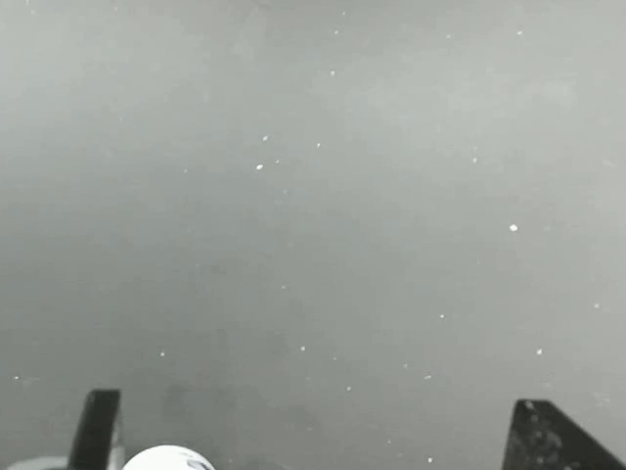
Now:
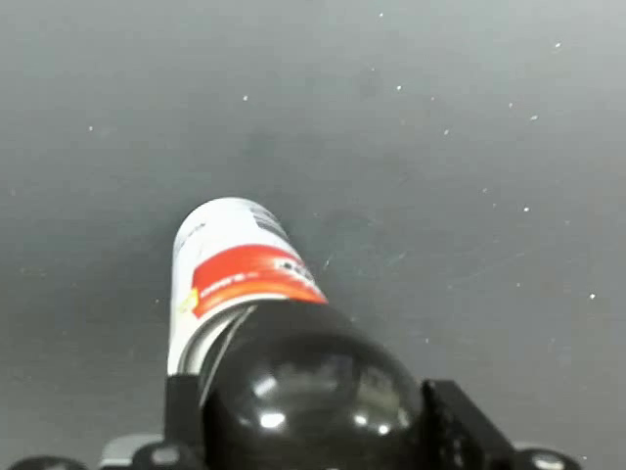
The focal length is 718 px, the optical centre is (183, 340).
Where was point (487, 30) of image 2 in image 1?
[378, 302]
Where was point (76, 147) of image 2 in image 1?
[2, 394]
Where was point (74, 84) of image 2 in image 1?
[4, 338]
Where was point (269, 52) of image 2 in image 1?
[184, 315]
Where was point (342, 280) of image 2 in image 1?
out of view
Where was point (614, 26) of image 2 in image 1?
[489, 302]
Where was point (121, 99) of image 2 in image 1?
[47, 352]
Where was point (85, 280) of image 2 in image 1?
out of view
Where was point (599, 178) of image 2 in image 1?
[494, 432]
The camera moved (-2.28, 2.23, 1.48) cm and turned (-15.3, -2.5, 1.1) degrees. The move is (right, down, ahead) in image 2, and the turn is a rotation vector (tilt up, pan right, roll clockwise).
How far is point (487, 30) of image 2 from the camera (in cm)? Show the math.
Match in image 1: (378, 302)
Lens distortion: small
With the camera's turn undone = (378, 302) rotated by (15.3, 2.5, -1.1) degrees = (421, 96)
Shift in x = 421 - 487 = -66 px
Pixels from centre = 421 - 183 = 238 px
Depth = (focal length × move right - pixels from centre × move ahead) / shift = (718 × (-2.28) - 238 × 1.48) / (-66) = (-1637.04 - 352.24) / (-66) = -1989.28 / (-66) = 30.1 cm
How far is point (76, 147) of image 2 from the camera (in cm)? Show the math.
Match in image 1: (2, 394)
Lens distortion: small
With the camera's turn undone = (2, 394) rotated by (15.3, 2.5, -1.1) degrees = (32, 204)
Shift in y = 204 - 147 = 57 px
Pixels from centre = 204 - 340 = -136 px
Depth = (focal length × move down - pixels from centre × move ahead) / shift = (718 × 2.23 - (-136) × 1.48) / 57 = (1601.14 - (-201.28)) / 57 = 1802.42 / 57 = 31.6 cm
